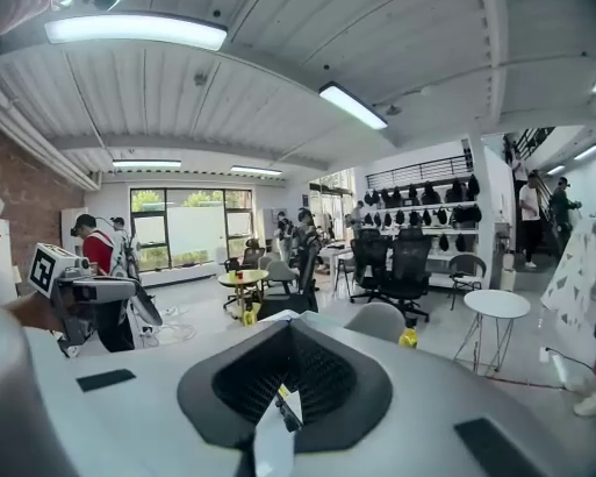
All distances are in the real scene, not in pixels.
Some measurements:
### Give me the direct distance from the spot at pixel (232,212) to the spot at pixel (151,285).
Approx. 2.97 metres.

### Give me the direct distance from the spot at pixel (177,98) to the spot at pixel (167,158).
Approx. 1.92 metres.

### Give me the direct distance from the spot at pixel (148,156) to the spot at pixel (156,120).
Approx. 1.33 metres.

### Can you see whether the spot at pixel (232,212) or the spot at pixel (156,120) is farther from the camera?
The spot at pixel (232,212).

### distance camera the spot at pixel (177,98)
Approx. 1.44 metres.

